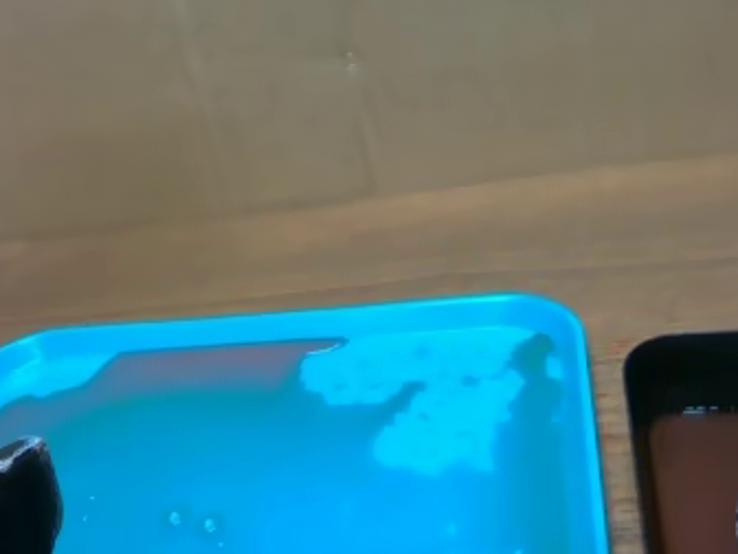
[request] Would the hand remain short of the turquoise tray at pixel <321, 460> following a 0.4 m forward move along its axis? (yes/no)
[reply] no
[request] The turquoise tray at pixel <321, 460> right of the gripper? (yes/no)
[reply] no
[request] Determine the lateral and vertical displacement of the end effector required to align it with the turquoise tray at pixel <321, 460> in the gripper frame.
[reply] left 0.039 m; down 0.190 m
